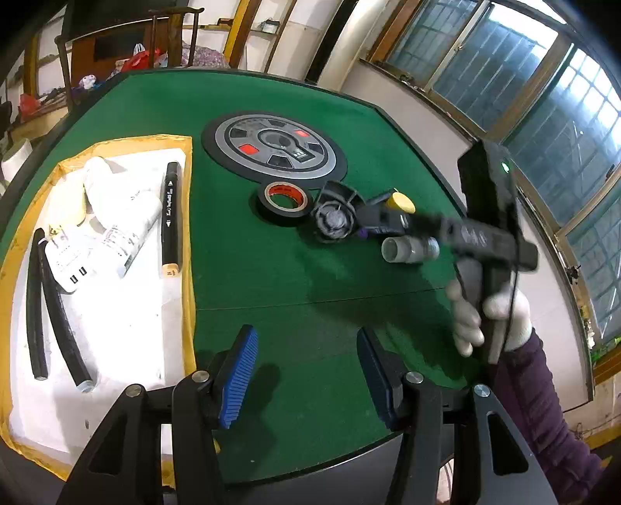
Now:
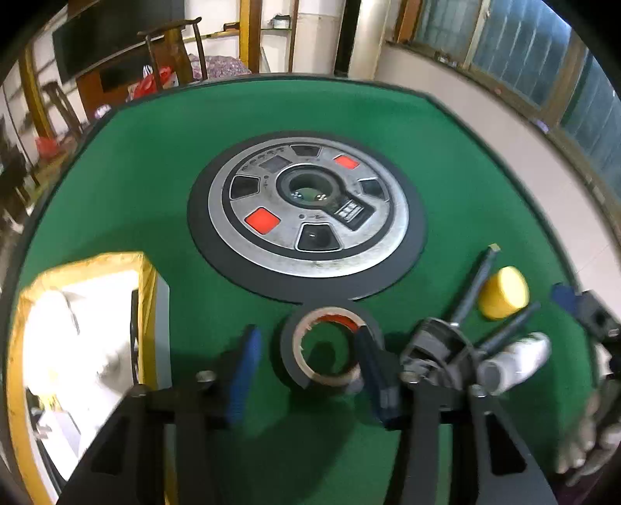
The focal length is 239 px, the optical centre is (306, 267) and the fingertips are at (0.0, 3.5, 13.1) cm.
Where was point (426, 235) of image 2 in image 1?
[345, 174]
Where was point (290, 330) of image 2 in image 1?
[263, 188]
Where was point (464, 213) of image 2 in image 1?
[376, 170]
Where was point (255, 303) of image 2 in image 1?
[242, 180]
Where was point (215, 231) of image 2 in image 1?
[220, 149]
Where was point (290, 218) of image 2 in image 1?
[264, 150]
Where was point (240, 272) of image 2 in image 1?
[234, 167]
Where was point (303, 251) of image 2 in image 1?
[271, 165]
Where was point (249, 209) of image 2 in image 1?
[241, 143]
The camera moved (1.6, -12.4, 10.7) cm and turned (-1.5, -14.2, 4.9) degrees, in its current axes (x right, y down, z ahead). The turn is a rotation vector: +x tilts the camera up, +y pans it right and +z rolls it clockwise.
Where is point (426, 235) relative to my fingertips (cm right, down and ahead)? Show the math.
Same point in image 1: (345, 174)
Lens distortion: too large to triangulate
Depth ≈ 19.8 cm
Right of the camera ≈ 10.9 cm
Down from the camera ≈ -2.9 cm
From the fingertips = (right, down, depth) − fingertips = (10.9, -2.9, 19.8) − (0.0, 3.5, 13.1) = (10.9, -6.4, 6.7) cm
Would the fingertips close on that exact spot? no
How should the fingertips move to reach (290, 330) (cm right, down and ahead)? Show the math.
Same point in image 1: (263, 188)
Lens distortion: small
Corrected for the turn = (263, 188) rotated by (1.5, 14.2, -4.9) degrees = (316, 184)
Shift in y = 184 − 330 = -146 px
Pixels from centre = 184 − 267 = -83 px
Depth = (focal length × move down − pixels from centre × move ahead) / shift = (239 × (-12.4) − (-83) × 10.7) / (-146) = (-2963.6 − (-888.1)) / (-146) = -2075.5 / (-146) = 14.2 cm
Right of the camera = (x − centre x) × depth / focal length = (290 − 306) × 14.2 / 239 = -1.0 cm
Down from the camera = (y − centre y) × depth / focal length = (330 − 267) × 14.2 / 239 = 3.7 cm
From the fingertips = (right, down, depth) − fingertips = (-1.0, 3.7, 14.2) − (0.0, 3.5, 13.1) = (-1.0, 0.2, 1.1) cm
Would the fingertips close on that exact spot? maybe
